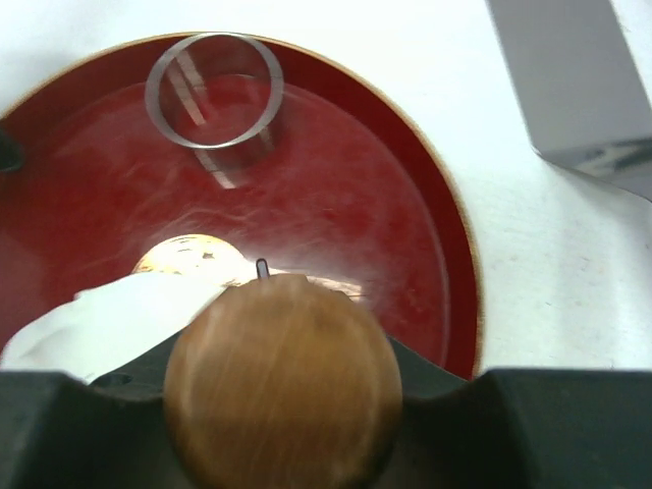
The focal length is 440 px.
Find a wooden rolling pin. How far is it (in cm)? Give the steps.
Pixel: (282, 381)
Endpoints: (165, 382), (399, 382)
Span in pixels = 399 - 165 = 234 px
True span ≈ 3.6 cm
Distance = focal length · true span / span in pixels = 440 · 3.6 / 234 = 6.8 cm
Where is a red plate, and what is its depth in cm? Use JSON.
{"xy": [345, 211], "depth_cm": 24.8}
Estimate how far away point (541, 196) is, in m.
0.243
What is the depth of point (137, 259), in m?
0.255
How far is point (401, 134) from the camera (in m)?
0.236
